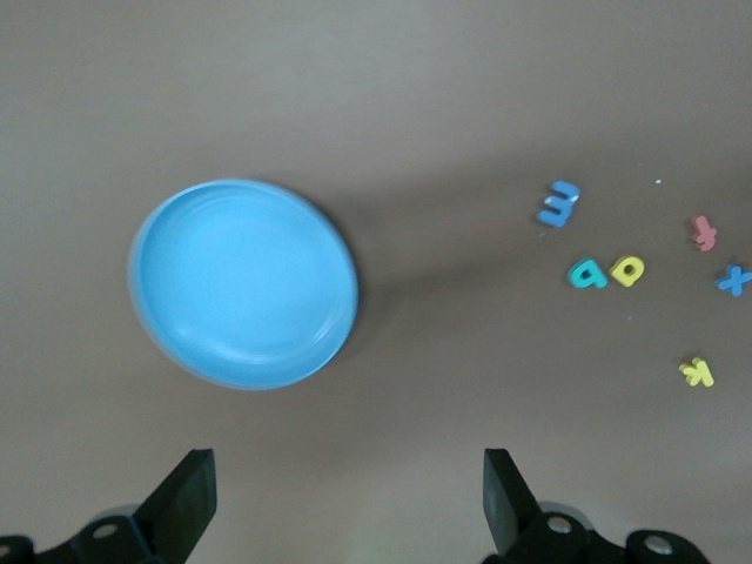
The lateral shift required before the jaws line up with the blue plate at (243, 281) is eleven centimetres to the left.
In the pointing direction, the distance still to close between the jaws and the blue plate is twenty-six centimetres.
